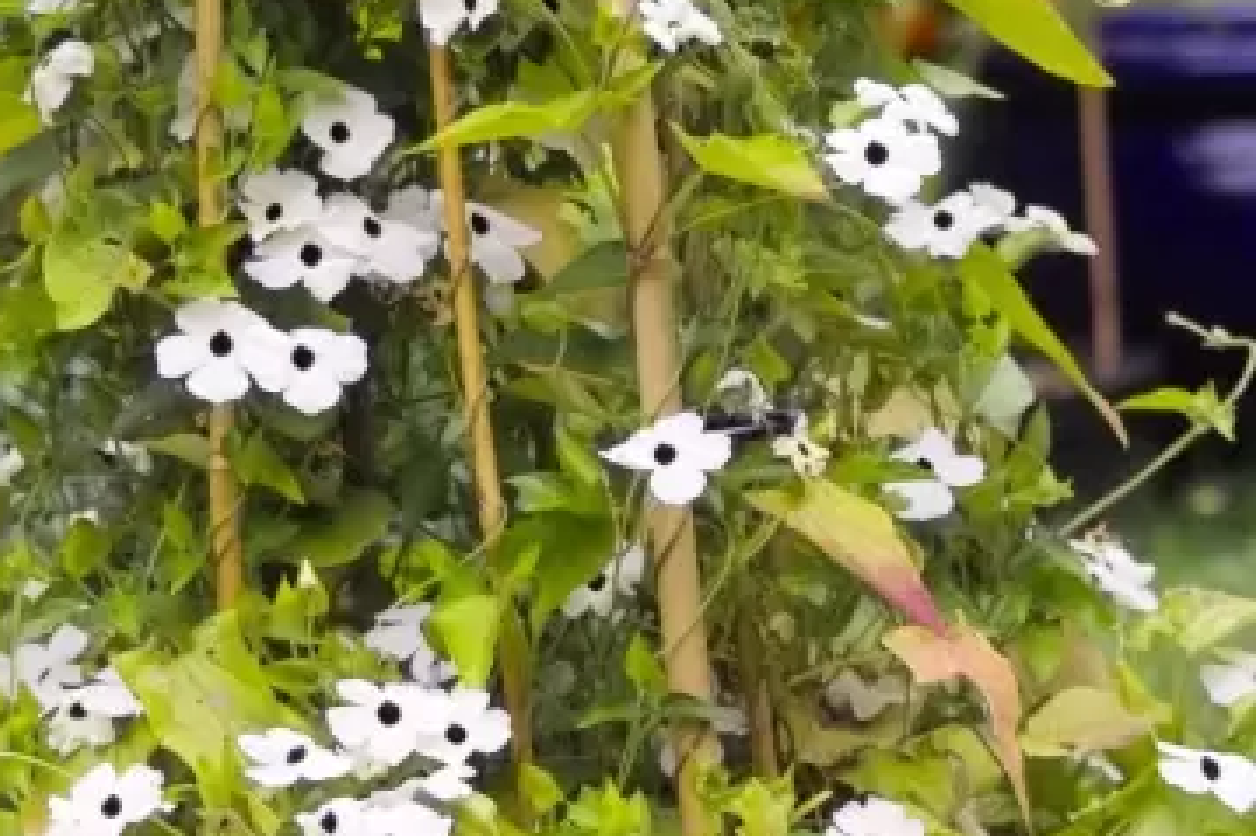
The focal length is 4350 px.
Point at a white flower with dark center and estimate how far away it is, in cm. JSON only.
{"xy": [222, 351], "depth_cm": 129.2}
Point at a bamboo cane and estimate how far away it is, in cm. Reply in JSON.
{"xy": [638, 211], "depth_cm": 128.0}
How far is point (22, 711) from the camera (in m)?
1.320
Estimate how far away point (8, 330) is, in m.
1.337
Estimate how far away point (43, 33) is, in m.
1.319
